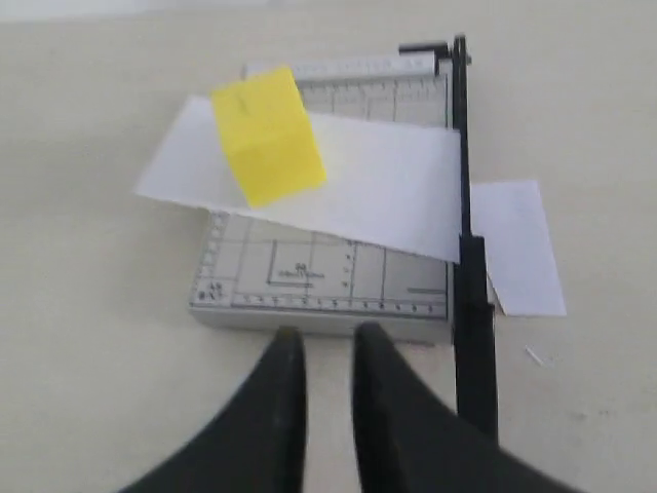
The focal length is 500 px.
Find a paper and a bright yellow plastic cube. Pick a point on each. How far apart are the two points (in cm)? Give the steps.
Paper: pixel (507, 211), depth: about 37.4 cm
Bright yellow plastic cube: pixel (265, 130), depth: about 33.0 cm
Offset across the image: about 18.1 cm
Depth offset = 37.4 - 33.0 = 4.4 cm
Distance = sqrt(offset across the image^2 + depth offset^2) = sqrt(18.1^2 + 4.4^2) = 18.6 cm
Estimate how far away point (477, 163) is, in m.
0.40
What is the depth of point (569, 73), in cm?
42.7
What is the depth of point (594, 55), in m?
0.43
